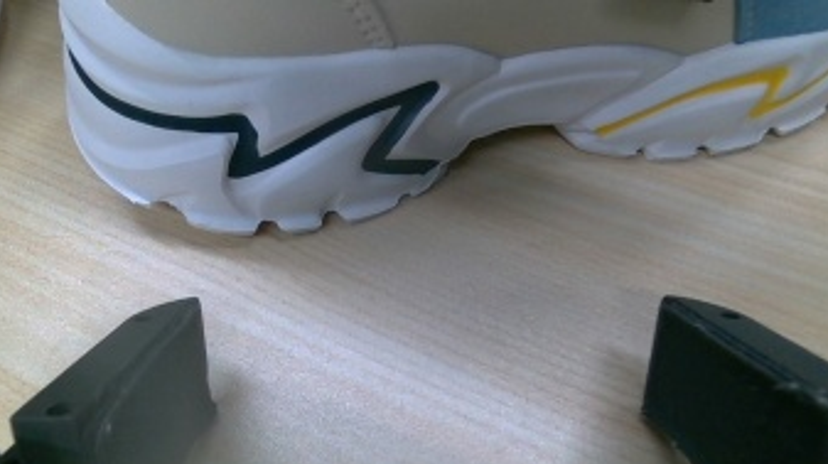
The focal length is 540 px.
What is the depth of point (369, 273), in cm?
11.4
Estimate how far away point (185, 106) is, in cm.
9.5
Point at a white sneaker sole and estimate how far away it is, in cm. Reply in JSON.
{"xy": [352, 101], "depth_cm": 9.8}
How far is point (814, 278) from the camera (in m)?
0.113
